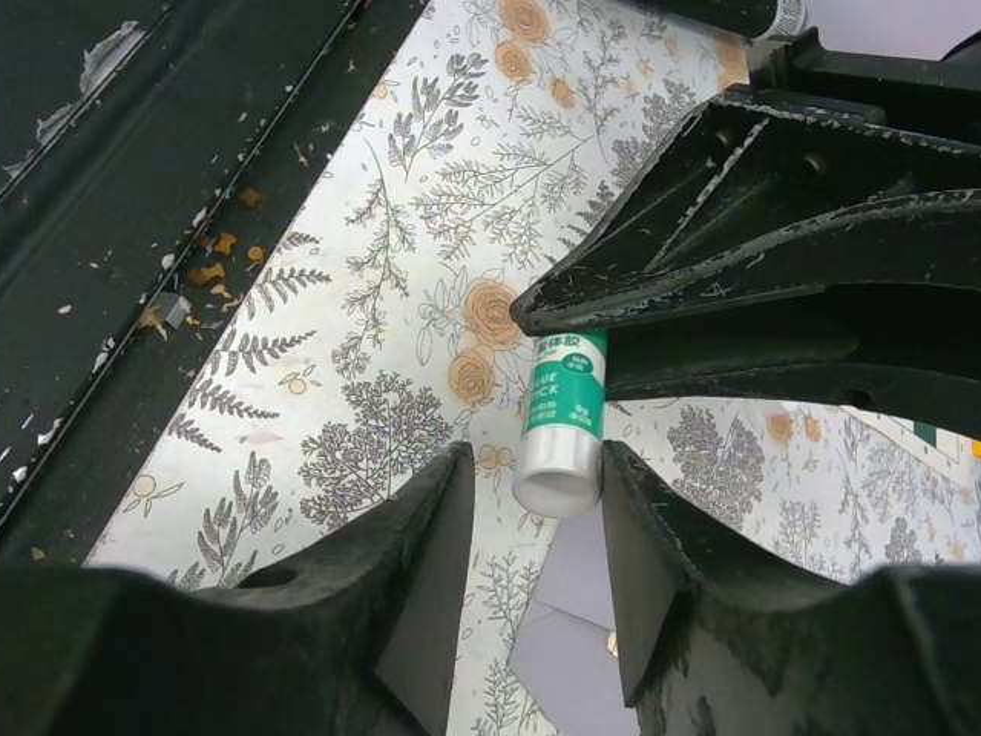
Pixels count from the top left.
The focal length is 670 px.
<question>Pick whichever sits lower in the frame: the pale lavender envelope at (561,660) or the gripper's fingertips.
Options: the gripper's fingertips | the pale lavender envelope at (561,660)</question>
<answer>the pale lavender envelope at (561,660)</answer>
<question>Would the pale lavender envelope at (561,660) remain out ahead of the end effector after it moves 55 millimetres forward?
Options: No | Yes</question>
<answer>No</answer>
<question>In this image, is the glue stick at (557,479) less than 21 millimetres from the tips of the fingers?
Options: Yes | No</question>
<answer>Yes</answer>
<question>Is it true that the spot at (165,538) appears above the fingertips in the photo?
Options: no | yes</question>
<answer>no</answer>
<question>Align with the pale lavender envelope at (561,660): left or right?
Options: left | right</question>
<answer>right</answer>
